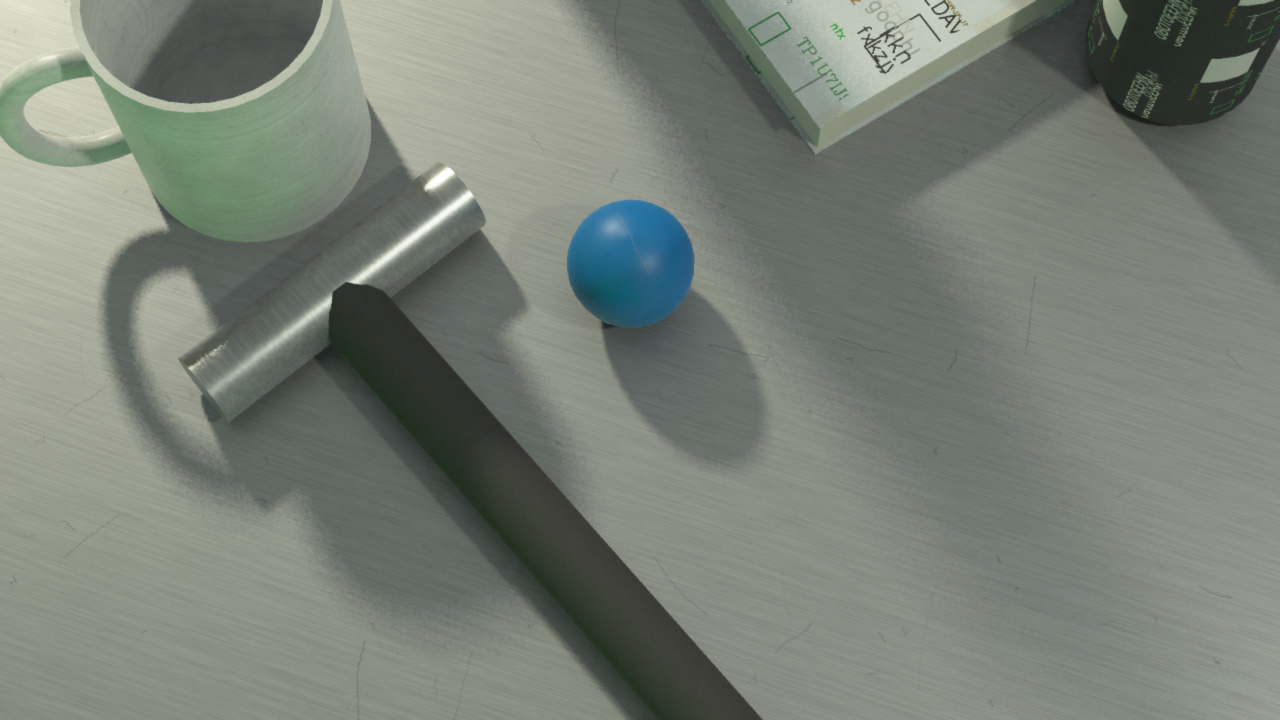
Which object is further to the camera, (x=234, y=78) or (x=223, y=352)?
(x=234, y=78)

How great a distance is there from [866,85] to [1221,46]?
4.70 inches

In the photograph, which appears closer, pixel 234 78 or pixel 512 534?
pixel 512 534

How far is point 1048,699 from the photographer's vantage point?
705mm

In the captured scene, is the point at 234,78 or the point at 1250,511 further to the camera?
the point at 234,78

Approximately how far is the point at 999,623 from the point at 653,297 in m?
0.15

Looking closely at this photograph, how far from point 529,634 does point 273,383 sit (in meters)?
0.12

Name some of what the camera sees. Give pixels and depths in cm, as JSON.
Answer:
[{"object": "mug", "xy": [220, 148], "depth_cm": 69.5}]

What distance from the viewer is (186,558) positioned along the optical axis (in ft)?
2.37

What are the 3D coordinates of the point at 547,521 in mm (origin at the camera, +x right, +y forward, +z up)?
(-29, 701, -51)

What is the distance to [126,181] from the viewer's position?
772 millimetres

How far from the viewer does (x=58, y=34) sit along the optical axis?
793 mm

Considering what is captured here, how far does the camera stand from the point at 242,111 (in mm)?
677

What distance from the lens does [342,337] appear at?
0.73m

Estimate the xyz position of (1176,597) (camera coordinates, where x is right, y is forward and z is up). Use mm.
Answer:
(175, 717, -77)

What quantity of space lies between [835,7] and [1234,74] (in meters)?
0.14

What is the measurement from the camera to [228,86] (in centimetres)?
78.0

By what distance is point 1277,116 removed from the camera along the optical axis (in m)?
0.78
